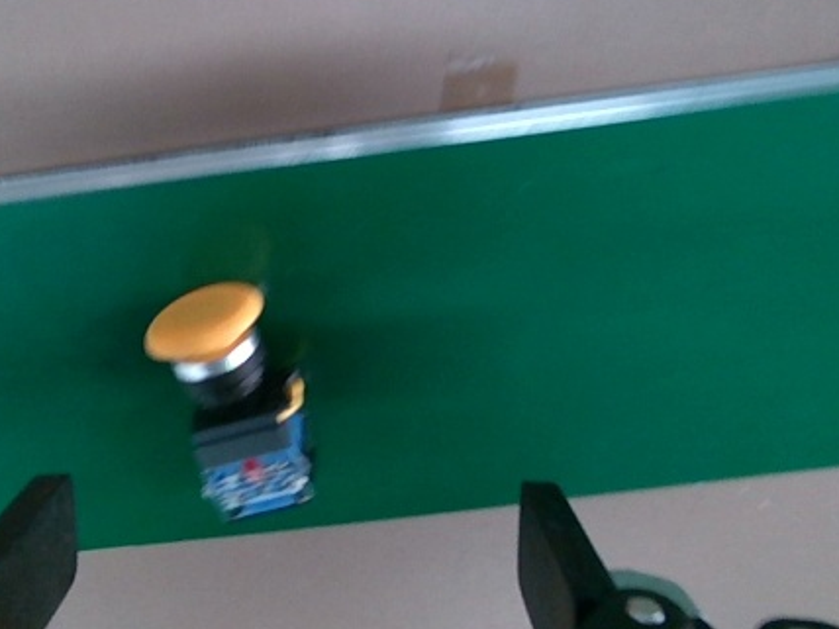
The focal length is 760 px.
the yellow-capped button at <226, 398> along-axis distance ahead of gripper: 3 in
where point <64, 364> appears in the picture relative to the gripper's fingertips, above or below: Above
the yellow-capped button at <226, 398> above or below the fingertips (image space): Above
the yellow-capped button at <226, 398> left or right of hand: Left
